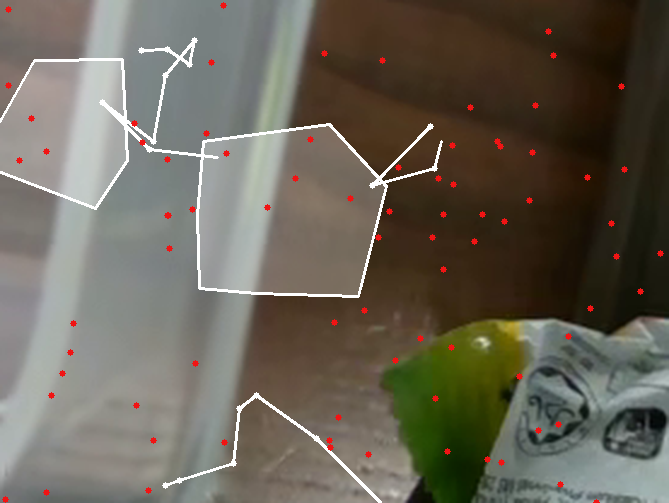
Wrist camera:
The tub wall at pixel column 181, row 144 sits 13 cm from the camera.
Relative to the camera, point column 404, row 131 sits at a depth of 13 cm.
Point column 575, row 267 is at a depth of 13 cm.
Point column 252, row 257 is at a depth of 13 cm.
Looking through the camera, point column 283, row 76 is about 13 cm away.
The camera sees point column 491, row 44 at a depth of 13 cm.
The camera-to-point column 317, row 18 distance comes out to 13 cm.
